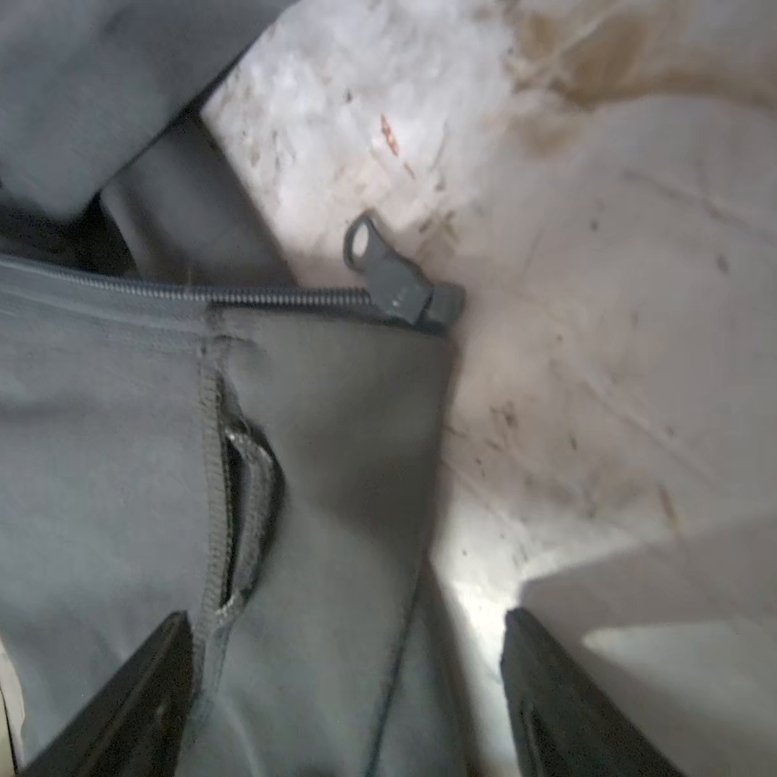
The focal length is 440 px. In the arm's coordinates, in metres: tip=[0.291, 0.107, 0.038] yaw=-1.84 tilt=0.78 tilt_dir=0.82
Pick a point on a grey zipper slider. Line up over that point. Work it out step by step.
Grey zipper slider: pixel (407, 298)
Spot straight below the gripper: (378, 603)
Offset right in the image ≈ 0.005 m
Offset up in the image ≈ 0.067 m
Image right, in the arm's axes = (cos(yaw), sin(yaw)) = (cos(-1.84), sin(-1.84)) = (-0.266, -0.964)
Image up, in the arm's axes = (-sin(yaw), cos(yaw)) = (0.964, -0.266)
Move = offset right × image right + offset up × image up = 0.005 × (-0.266, -0.964) + 0.067 × (0.964, -0.266) = (0.063, -0.023) m
New position = tip + move = (0.291, 0.107) + (0.063, -0.023) = (0.354, 0.084) m
Length of the move = √(0.063² + (-0.023)²) = 0.067 m
Lined up before moving (within 0.02 m)? 0.067 ≥ 0.02, so no
